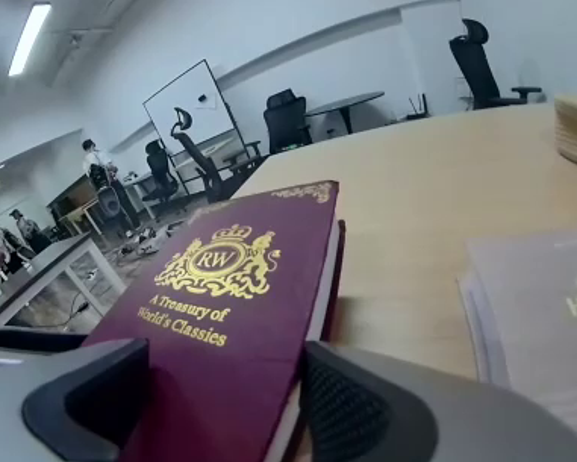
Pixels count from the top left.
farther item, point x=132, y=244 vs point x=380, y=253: point x=132, y=244
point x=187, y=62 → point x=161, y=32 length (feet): 1.9
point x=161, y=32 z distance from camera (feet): 6.6
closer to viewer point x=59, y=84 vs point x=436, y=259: point x=436, y=259
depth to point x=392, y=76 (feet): 6.9
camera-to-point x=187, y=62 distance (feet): 7.4
